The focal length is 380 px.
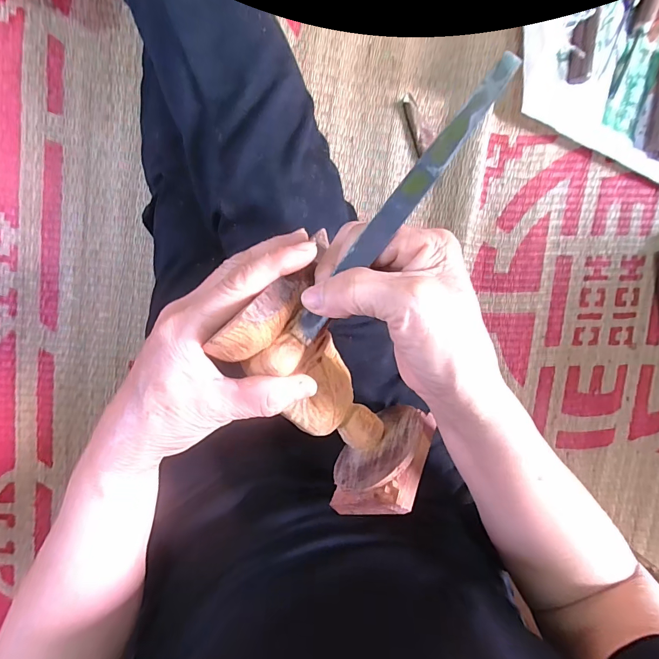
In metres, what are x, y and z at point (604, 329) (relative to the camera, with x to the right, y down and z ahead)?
(0.352, 0.000, 0.491)

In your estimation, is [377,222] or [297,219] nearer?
[377,222]

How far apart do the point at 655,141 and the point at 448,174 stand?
0.245 metres

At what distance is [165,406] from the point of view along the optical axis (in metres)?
0.202

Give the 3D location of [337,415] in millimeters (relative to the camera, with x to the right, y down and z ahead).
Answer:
(5, 60, 266)

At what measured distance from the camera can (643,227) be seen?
1.553 ft

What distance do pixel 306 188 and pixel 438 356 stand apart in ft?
0.527

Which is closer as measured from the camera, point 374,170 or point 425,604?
point 425,604

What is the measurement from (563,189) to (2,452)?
727 mm

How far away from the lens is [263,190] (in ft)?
0.891

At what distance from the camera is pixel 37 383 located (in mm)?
440

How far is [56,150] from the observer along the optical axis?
408mm

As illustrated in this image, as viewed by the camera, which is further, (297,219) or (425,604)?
(297,219)

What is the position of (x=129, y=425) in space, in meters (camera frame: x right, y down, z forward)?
(-0.106, 0.051, 0.204)

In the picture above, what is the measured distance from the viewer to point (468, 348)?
195 mm

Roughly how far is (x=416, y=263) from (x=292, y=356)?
0.082m

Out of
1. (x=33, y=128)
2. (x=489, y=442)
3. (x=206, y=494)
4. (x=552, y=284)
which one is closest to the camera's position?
(x=489, y=442)

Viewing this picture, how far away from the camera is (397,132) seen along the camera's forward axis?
0.435 metres

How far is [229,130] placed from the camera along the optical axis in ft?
0.940

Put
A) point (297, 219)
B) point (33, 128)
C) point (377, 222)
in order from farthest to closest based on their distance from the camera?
point (33, 128)
point (297, 219)
point (377, 222)

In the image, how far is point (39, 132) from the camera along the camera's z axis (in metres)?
0.403

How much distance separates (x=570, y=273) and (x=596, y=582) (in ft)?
1.166

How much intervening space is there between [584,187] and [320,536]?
484 millimetres
